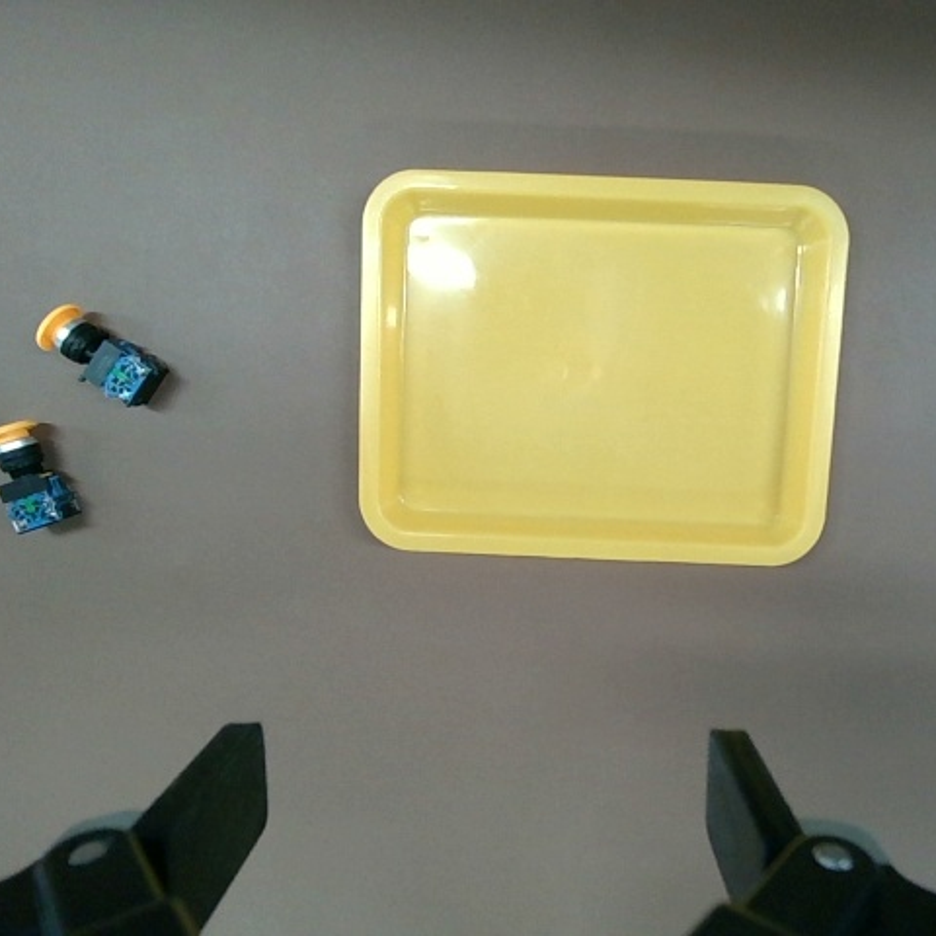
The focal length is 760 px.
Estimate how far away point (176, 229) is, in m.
0.548
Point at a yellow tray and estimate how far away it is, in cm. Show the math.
Pixel: (601, 355)
Opposite edges: (364, 358), (835, 377)
Span in the image = √((835 − 364)² + (377 − 358)²) = 471 px
Physical span ≈ 33.7 cm
Depth = focal length × physical span / span in the image = 760 × 33.7 / 471 = 54.4 cm
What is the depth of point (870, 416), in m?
0.558
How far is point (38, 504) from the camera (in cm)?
54.4
